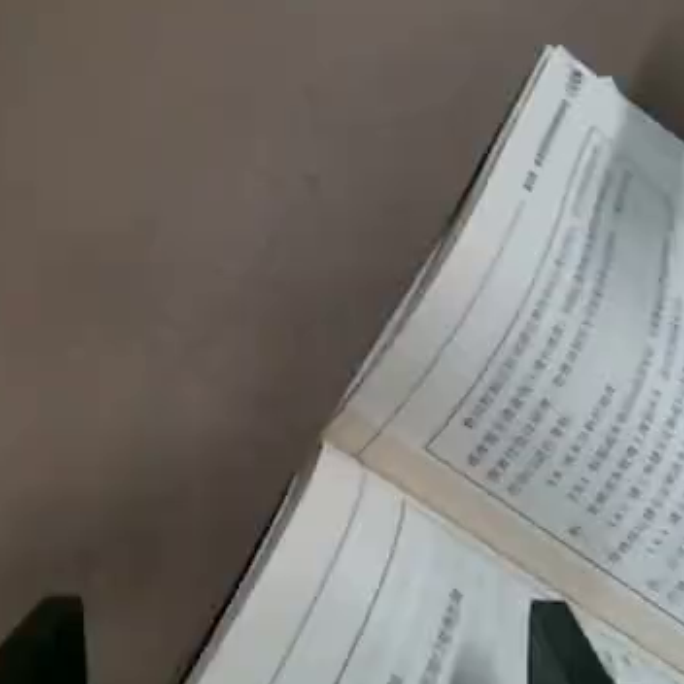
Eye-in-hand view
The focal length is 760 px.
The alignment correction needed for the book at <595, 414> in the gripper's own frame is 7.1 cm right and 3.3 cm up.
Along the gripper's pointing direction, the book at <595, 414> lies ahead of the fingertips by 4.6 cm.
